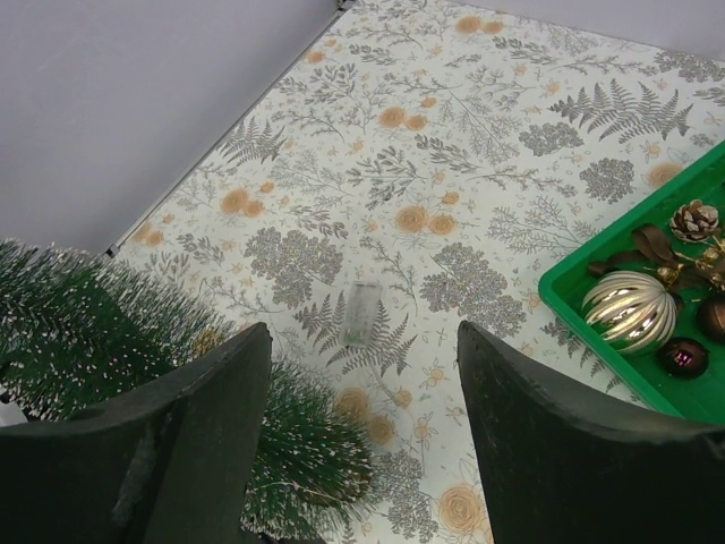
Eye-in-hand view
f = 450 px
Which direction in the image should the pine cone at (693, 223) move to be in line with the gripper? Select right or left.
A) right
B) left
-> B) left
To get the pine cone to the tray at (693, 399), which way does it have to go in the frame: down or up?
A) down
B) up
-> A) down
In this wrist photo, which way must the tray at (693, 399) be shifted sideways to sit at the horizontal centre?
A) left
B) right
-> A) left
